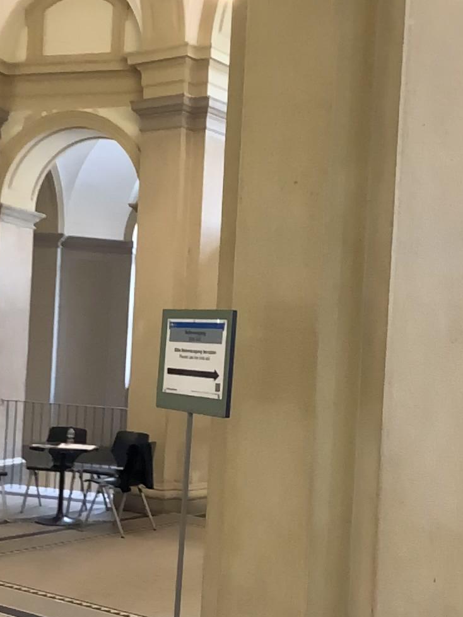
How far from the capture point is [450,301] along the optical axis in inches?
157

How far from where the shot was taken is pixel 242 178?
4.38m

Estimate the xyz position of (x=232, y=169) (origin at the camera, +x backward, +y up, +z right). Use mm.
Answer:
(-4435, 608, 6)

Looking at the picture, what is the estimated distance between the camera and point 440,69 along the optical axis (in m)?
3.98

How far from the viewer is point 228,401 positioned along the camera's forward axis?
4.09 meters

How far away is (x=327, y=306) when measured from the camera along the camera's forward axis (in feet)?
12.9

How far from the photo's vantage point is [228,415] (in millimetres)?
4152

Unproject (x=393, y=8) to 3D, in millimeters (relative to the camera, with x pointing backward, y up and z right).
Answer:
(-3890, 1142, 618)

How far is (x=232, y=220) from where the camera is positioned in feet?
14.4

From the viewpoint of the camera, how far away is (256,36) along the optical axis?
4417mm

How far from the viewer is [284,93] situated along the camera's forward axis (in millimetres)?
4235

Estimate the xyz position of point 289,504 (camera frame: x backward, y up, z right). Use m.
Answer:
(-4.05, -0.80, 0.24)
